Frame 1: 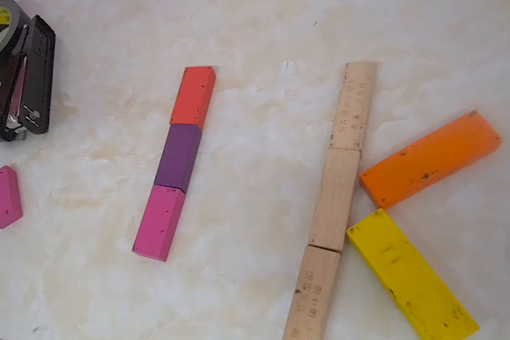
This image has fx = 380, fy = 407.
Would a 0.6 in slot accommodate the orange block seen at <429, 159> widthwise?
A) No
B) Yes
A)
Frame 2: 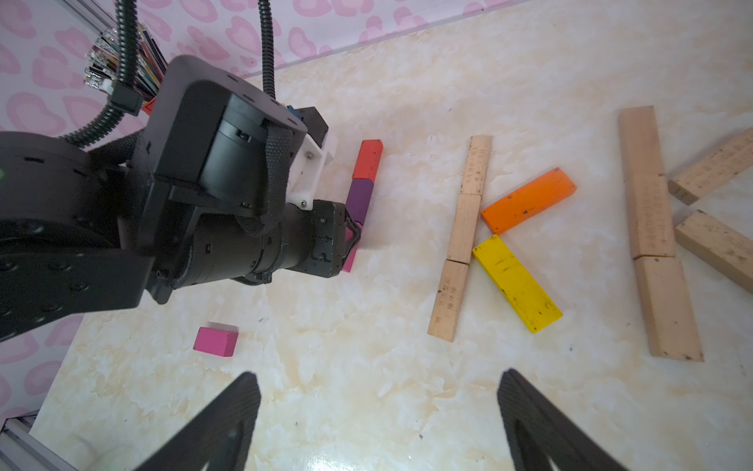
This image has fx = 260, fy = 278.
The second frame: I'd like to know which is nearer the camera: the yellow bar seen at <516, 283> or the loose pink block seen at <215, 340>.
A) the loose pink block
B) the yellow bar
B)
